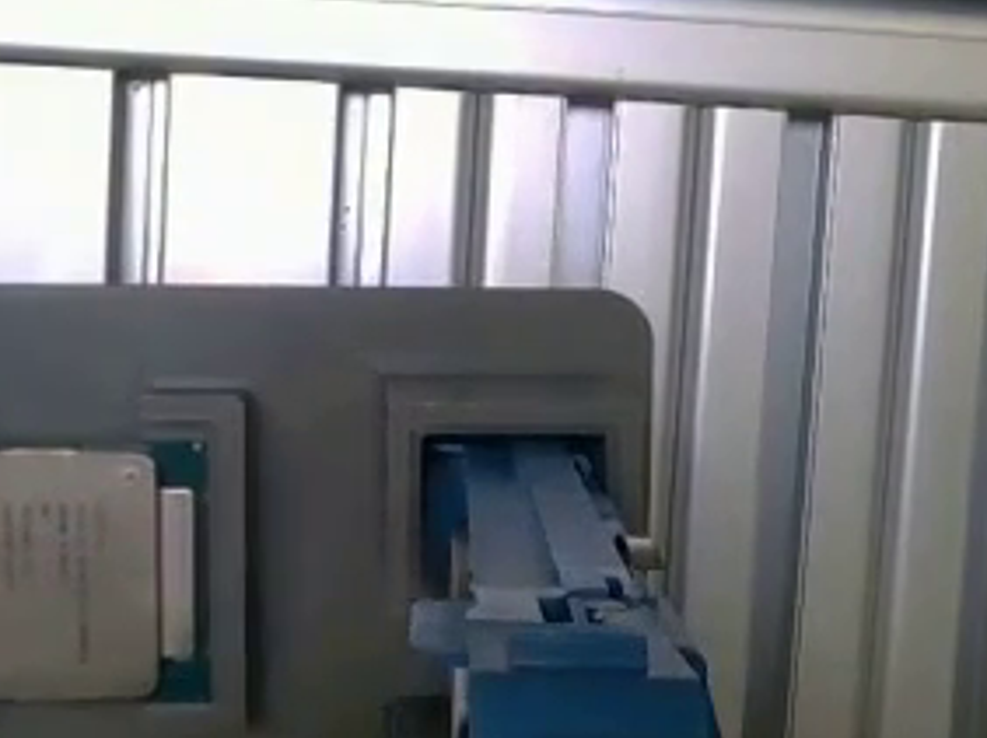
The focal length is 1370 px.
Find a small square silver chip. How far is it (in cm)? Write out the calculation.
Pixel: (40, 536)
Edge pixels: (43, 449), (43, 697)
Span in the image = 697 - 449 = 248 px
Actual span ≈ 4.2 cm
Distance = focal length * actual span / span in the image = 1370 * 4.2 / 248 = 23.2 cm
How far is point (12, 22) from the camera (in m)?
0.240
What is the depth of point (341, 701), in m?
0.243
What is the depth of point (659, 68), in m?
0.246
